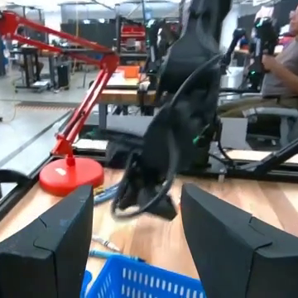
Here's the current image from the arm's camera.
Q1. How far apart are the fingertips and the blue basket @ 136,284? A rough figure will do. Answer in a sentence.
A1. The gap is 26cm.

